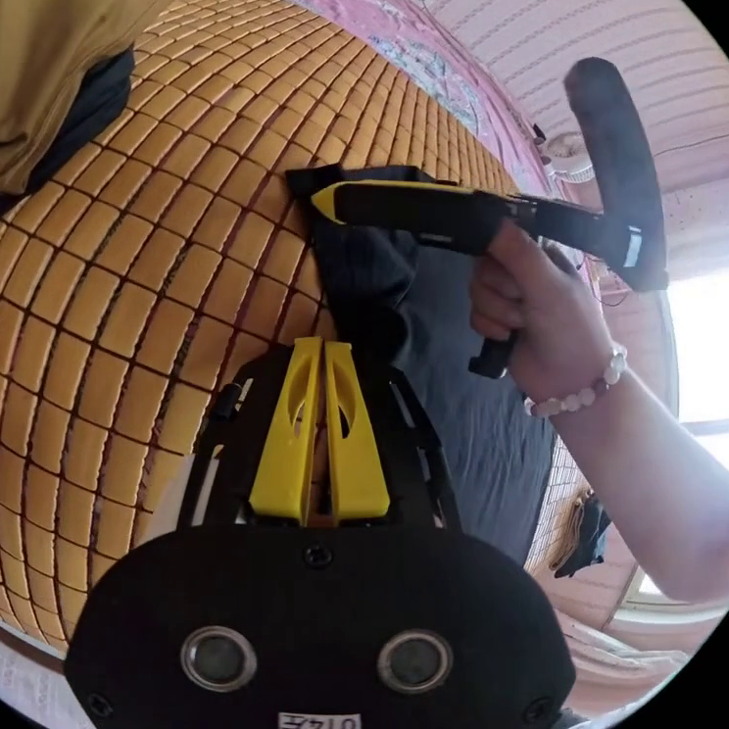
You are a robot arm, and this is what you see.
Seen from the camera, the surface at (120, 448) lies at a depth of ten centimetres.
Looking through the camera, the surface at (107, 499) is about ten centimetres away.
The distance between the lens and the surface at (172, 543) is four centimetres.
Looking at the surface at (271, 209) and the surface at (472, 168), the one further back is the surface at (472, 168).
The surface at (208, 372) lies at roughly thirteen centimetres from the camera.
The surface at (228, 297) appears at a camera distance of fourteen centimetres.
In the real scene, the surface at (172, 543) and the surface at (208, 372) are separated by eleven centimetres, point to point.
